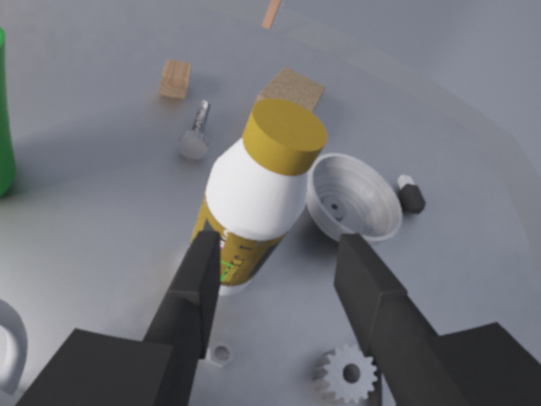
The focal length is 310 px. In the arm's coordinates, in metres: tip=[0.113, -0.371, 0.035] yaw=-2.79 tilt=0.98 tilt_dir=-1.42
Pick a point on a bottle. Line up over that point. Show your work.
Bottle: pixel (260, 187)
Where the gripper would land, going straight down: (229, 319)
Offset right in the picture ~ -0.013 m (measured parallel to the ground, though from here the point appears right of the landing spot)
Offset up in the picture ~ 0.021 m
Picture right, in the arm's axes = (cos(yaw), sin(yaw)) = (cos(-2.79), sin(-2.79)) = (-0.939, -0.344)
Picture up, in the arm's axes = (-sin(yaw), cos(yaw)) = (0.344, -0.939)
Move = offset right * picture right + offset up * picture up = -0.013 * (-0.939, -0.344) + 0.021 * (0.344, -0.939) = (0.019, -0.015) m
Goal = tip + move = (0.113, -0.371) + (0.019, -0.015) = (0.132, -0.386) m
Length of the move = sqrt(0.019**2 + (-0.015)**2) = 0.024 m
Lined up before moving (within 0.02 m)? 0.024 >= 0.02, so no
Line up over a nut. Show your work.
Nut: pixel (225, 349)
Where the gripper would land, going straight down: (229, 319)
Offset right in the picture ~ -0.002 m
Offset up in the picture ~ -0.020 m
Picture right, in the arm's axes = (cos(yaw), sin(yaw)) = (cos(-2.79), sin(-2.79)) = (-0.939, -0.344)
Picture up, in the arm's axes = (-sin(yaw), cos(yaw)) = (0.344, -0.939)
Move = offset right * picture right + offset up * picture up = -0.002 * (-0.939, -0.344) + (-0.020) * (0.344, -0.939) = (-0.005, 0.019) m
Goal = tip + move = (0.113, -0.371) + (-0.005, 0.019) = (0.108, -0.352) m
Length of the move = sqrt((-0.005)**2 + 0.019**2) = 0.01965 m
Lined up before moving (within 0.02 m)? 0.01965 < 0.02, so yes
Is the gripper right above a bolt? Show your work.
Bolt: pixel (195, 140)
Where the gripper would land, going straight down: (229, 319)
Offset right in the picture ~ -0.041 m
Offset up in the picture ~ 0.121 m
Picture right, in the arm's axes = (cos(yaw), sin(yaw)) = (cos(-2.79), sin(-2.79)) = (-0.939, -0.344)
Picture up, in the arm's axes = (-sin(yaw), cos(yaw)) = (0.344, -0.939)
Move = offset right * picture right + offset up * picture up = -0.041 * (-0.939, -0.344) + 0.121 * (0.344, -0.939) = (0.080, -0.100) m
Goal = tip + move = (0.113, -0.371) + (0.080, -0.100) = (0.193, -0.471) m
Length of the move = sqrt(0.080**2 + (-0.100)**2) = 0.128 m
Lined up (within 0.02 m)? 0.128 >= 0.02, so no
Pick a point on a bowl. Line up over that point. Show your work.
Bowl: pixel (359, 197)
Where the gripper would land, going straight down: (229, 319)
Offset right in the picture ~ 0.107 m
Offset up in the picture ~ 0.114 m
Picture right, in the arm's axes = (cos(yaw), sin(yaw)) = (cos(-2.79), sin(-2.79)) = (-0.939, -0.344)
Picture up, in the arm's axes = (-sin(yaw), cos(yaw)) = (0.344, -0.939)
Move = offset right * picture right + offset up * picture up = 0.107 * (-0.939, -0.344) + 0.114 * (0.344, -0.939) = (-0.061, -0.144) m
Goal = tip + move = (0.113, -0.371) + (-0.061, -0.144) = (0.052, -0.515) m
Length of the move = sqrt((-0.061)**2 + (-0.144)**2) = 0.156 m
Lined up before moving (within 0.02 m)? 0.156 >= 0.02, so no
